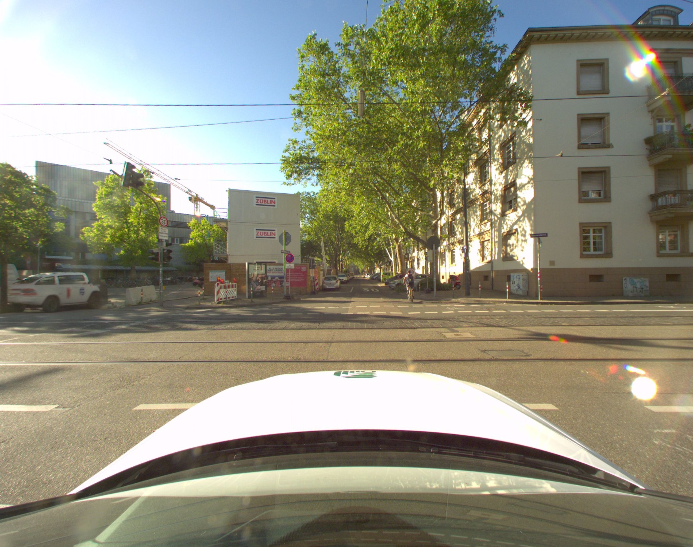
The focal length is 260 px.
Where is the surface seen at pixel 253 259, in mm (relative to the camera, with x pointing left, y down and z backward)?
(8453, -1101, -22420)

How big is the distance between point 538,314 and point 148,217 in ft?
141

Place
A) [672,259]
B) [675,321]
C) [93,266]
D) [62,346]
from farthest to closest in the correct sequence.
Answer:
[93,266] → [672,259] → [675,321] → [62,346]

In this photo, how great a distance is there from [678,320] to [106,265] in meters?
61.1

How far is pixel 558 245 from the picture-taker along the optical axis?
15.1 m

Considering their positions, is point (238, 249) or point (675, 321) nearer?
point (675, 321)

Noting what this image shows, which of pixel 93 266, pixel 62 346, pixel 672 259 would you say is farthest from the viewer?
pixel 93 266

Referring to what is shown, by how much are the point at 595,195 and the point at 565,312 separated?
34.3 ft

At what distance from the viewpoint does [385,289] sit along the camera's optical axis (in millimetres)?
26323

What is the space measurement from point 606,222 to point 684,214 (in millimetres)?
4122

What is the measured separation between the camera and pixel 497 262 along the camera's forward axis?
1936 cm

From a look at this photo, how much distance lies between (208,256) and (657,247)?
55894mm

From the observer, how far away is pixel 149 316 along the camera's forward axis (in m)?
10.8

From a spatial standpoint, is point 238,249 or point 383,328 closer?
point 383,328

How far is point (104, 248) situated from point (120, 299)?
80.5ft

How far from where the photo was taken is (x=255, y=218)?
73.9 feet

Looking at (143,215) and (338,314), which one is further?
(143,215)

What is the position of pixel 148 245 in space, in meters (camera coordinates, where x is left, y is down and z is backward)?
(26.86, -3.52, -34.28)

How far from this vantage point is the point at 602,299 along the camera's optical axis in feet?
44.0

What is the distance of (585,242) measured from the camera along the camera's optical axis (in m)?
18.6

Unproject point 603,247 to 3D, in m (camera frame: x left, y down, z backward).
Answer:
(-14.82, -1.41, -15.24)

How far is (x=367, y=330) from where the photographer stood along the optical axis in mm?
7364

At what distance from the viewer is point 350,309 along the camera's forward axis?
38.6 ft
